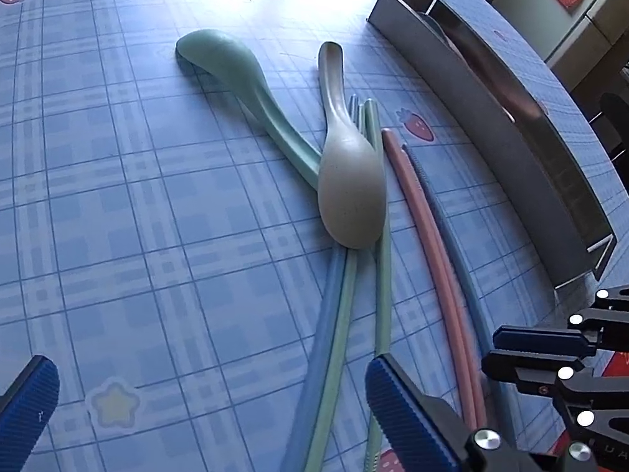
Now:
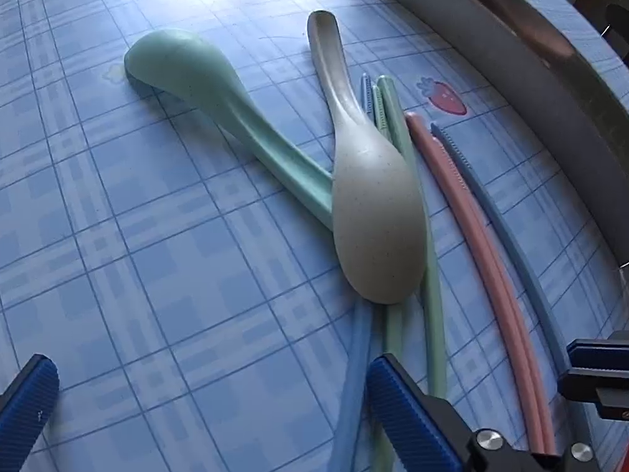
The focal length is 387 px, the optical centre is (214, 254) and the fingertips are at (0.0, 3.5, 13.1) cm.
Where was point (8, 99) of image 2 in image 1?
[75, 50]
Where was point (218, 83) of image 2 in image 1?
[249, 75]
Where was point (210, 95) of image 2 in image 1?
[242, 83]
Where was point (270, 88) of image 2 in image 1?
[283, 90]
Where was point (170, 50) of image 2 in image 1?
[216, 44]
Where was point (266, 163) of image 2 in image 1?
[274, 138]
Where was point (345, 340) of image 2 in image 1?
[317, 274]
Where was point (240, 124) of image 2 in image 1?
[261, 107]
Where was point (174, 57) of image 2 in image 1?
[218, 50]
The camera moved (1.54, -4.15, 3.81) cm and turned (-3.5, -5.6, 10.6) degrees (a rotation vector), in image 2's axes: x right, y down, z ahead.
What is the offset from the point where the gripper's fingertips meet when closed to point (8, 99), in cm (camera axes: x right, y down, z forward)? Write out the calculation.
Same point in image 1: (75, 50)
Lens distortion: significant, but it mostly cancels in the depth
Corrected for the turn = (75, 50) rotated by (3.5, 5.6, -10.6) degrees = (76, 53)
Disparity in x = 76 − 8 = 68 px
Pixels from centre = 76 − 214 = -138 px
Depth = (focal length × move right − pixels from centre × move ahead) / disparity = (387 × 1.54 − (-138) × 3.81) / 68 = (595.98 − (-525.78)) / 68 = 1121.76 / 68 = 16.5 cm
Right of the camera ≈ -10.5 cm
Down from the camera ≈ -7.9 cm
From the fingertips = (right, down, depth) − fingertips = (-10.5, -7.9, 16.5) − (0.0, 3.5, 13.1) = (-10.5, -11.4, 3.4) cm
Between the fingers? no
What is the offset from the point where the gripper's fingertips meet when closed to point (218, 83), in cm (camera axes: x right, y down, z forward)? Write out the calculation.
Same point in image 1: (249, 75)
Lens distortion: too large to triangulate
Depth ≈ 14.2 cm
Right of the camera ≈ 0.2 cm
Down from the camera ≈ -6.7 cm
From the fingertips = (right, down, depth) − fingertips = (0.2, -6.7, 14.2) − (0.0, 3.5, 13.1) = (0.2, -10.2, 1.1) cm
Between the fingers? no
